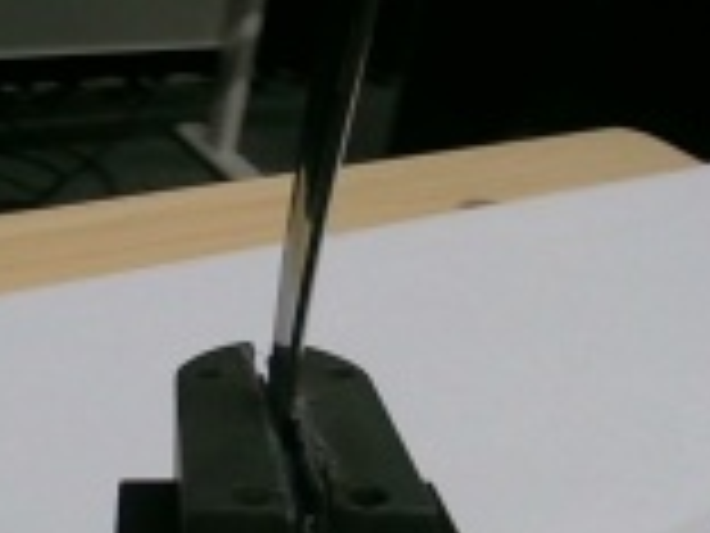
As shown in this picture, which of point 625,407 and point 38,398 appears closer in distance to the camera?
point 38,398

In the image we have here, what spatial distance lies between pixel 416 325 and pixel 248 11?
5.078 ft

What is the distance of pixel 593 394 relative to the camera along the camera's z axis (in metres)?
0.464

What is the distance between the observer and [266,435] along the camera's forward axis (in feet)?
0.303

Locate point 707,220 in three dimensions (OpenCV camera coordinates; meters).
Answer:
(0.213, -0.026, 0.663)

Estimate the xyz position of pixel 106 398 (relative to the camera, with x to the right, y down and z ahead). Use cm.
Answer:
(-9.5, 5.0, 36.9)

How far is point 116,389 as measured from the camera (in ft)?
1.233

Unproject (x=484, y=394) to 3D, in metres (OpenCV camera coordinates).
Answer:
(0.054, 0.056, 0.441)

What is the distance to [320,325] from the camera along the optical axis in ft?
1.489

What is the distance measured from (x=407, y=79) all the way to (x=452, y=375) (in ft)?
4.730

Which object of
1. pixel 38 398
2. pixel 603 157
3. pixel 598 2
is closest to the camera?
pixel 38 398

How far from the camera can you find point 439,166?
0.683 metres

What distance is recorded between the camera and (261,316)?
17.52 inches

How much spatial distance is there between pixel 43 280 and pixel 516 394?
22.2 cm

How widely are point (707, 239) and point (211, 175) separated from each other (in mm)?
1481

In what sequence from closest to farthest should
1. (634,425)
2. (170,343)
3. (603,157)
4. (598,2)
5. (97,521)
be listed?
(97,521) → (170,343) → (634,425) → (603,157) → (598,2)

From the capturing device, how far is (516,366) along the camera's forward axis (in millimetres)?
467

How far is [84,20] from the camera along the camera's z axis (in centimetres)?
183.4

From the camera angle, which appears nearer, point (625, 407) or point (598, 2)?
point (625, 407)

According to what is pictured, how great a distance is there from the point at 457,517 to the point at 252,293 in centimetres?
14.5

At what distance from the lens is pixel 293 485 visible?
3.44 inches

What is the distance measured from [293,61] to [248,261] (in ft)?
6.667

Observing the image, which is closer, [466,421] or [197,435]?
[197,435]
